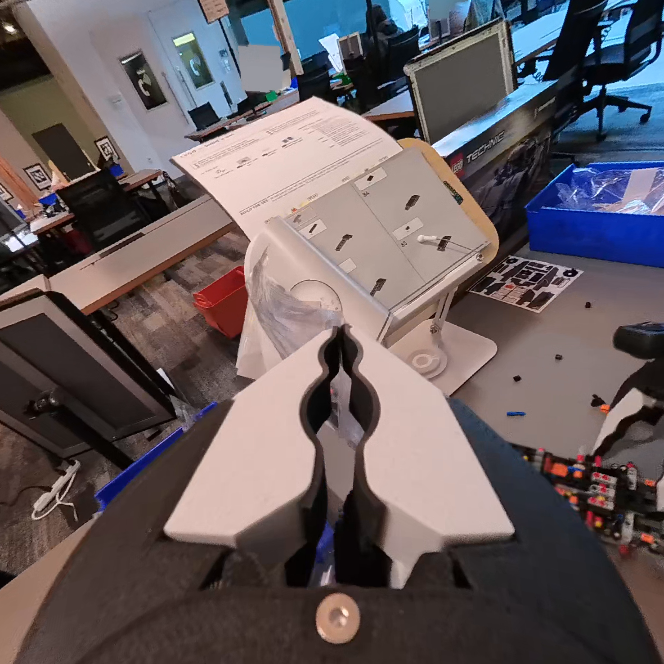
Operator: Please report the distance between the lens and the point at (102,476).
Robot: 1.80 m
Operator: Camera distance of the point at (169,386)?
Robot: 2.11 m
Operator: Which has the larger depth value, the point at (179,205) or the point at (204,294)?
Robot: the point at (179,205)
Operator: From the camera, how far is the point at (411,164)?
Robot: 0.58 m
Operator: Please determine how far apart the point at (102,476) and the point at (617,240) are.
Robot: 2.22 m
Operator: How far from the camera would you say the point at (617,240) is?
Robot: 0.67 m
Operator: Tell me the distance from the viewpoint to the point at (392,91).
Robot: 4.05 m
